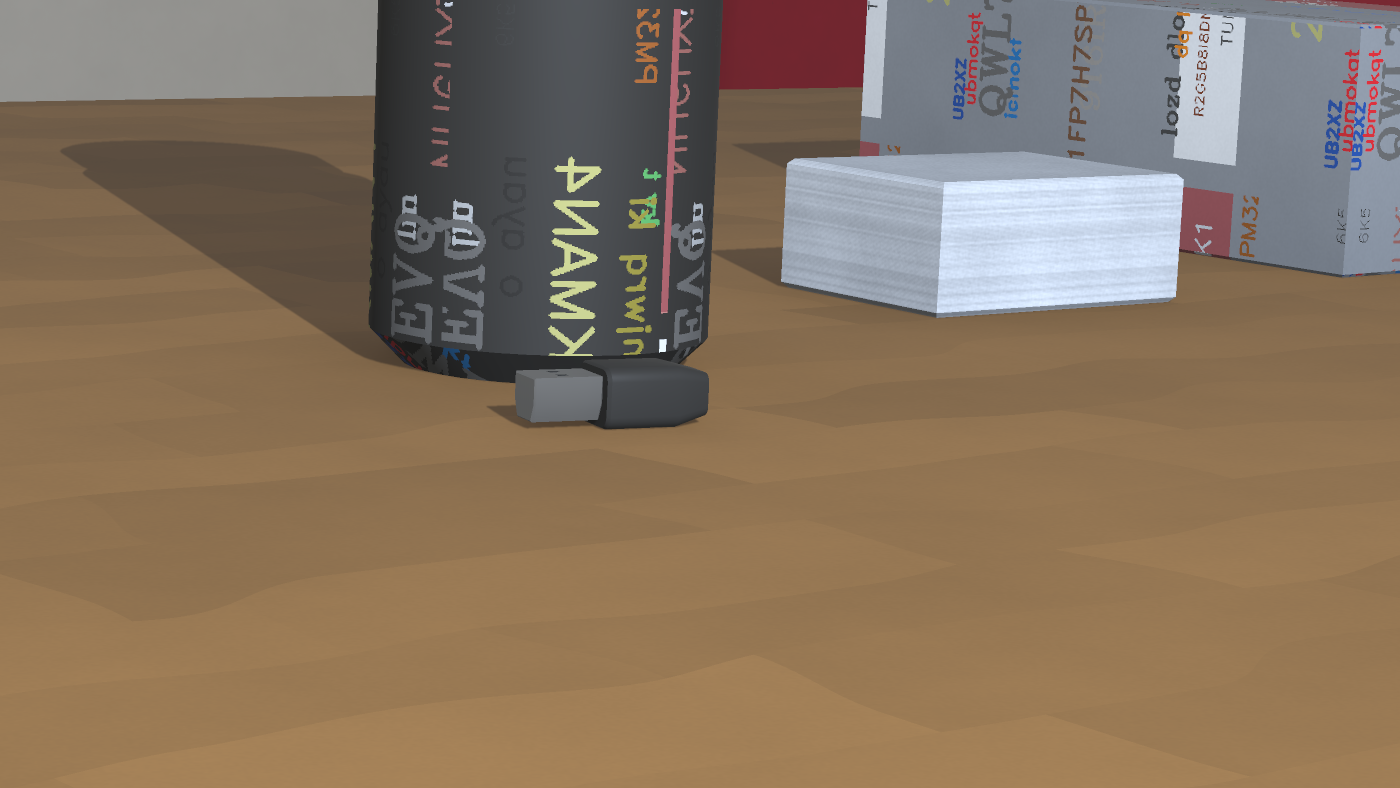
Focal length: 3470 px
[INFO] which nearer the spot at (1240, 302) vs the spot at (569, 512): the spot at (569, 512)
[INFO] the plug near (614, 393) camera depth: 55.5 cm
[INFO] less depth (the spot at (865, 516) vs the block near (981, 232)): the spot at (865, 516)
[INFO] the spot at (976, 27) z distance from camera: 88.6 cm
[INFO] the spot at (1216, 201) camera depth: 83.0 cm
